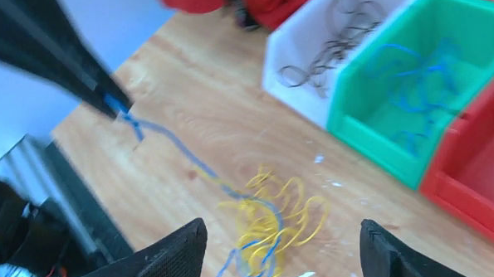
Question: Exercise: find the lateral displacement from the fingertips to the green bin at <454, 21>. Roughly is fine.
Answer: Right 17 cm

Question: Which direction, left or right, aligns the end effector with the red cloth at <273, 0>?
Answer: Left

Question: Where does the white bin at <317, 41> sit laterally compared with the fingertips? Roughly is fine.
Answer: Right 3 cm

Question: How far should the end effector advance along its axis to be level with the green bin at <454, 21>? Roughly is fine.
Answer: Approximately 28 cm

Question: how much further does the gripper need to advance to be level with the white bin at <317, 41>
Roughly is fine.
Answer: Approximately 35 cm

